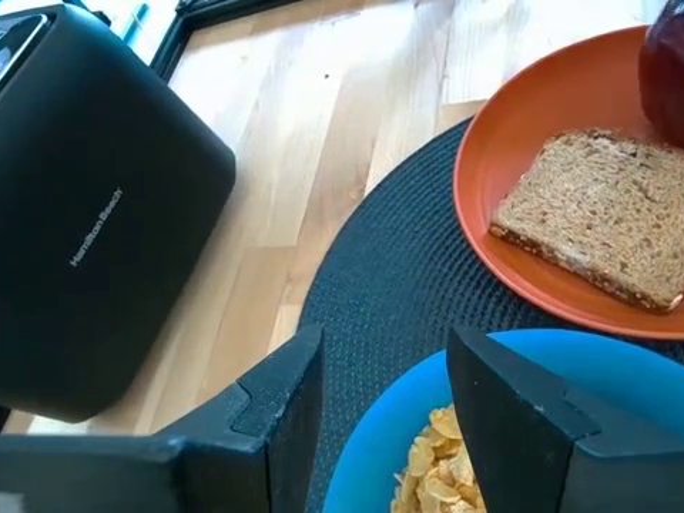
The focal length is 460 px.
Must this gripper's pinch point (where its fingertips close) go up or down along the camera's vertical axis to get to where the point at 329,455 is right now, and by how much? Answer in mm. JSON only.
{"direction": "down", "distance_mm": 93}

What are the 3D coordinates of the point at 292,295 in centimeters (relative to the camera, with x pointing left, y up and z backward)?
(3.5, -2.8, -32.8)

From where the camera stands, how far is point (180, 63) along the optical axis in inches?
21.87

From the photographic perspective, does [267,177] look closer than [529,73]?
No

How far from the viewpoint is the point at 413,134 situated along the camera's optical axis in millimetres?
354

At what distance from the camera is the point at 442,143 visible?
0.335 metres

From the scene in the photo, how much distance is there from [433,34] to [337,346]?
0.929ft

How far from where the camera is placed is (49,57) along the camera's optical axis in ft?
0.862

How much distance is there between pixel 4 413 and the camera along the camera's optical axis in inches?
15.11

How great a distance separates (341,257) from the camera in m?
0.324

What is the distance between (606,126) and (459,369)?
0.248 m

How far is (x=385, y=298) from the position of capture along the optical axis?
11.59 inches

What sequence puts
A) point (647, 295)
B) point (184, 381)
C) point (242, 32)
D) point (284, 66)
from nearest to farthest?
point (647, 295) → point (184, 381) → point (284, 66) → point (242, 32)

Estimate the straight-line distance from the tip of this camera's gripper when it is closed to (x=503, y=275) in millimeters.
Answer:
149

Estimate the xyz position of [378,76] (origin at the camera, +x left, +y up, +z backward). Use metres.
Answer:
(-0.032, 0.156, -0.401)

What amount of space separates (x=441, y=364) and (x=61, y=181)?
239mm

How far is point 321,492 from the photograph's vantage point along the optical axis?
252 millimetres

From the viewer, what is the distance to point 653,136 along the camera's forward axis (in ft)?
0.850

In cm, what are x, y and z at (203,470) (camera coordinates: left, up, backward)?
(1.2, -1.8, -3.9)

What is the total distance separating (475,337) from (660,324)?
0.170 metres

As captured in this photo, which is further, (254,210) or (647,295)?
(254,210)

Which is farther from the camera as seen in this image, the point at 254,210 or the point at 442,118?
the point at 254,210

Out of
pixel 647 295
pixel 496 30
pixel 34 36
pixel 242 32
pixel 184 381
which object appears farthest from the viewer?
pixel 242 32

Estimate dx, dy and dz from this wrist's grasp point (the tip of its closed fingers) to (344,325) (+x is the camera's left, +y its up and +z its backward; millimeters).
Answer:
(9, -24, -188)

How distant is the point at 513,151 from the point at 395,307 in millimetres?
124

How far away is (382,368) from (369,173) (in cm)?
15.3

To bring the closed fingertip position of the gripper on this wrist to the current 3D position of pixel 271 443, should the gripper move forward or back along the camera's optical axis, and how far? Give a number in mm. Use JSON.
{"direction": "back", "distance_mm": 50}
